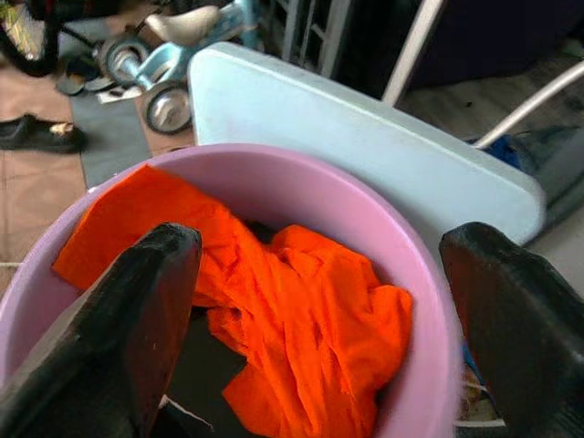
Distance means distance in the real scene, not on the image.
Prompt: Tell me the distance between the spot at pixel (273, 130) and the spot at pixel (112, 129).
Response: Estimated: 89.8 centimetres.

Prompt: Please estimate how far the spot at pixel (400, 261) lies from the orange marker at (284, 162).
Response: I don't see an orange marker.

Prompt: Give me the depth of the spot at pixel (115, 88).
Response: Its depth is about 113.8 centimetres.

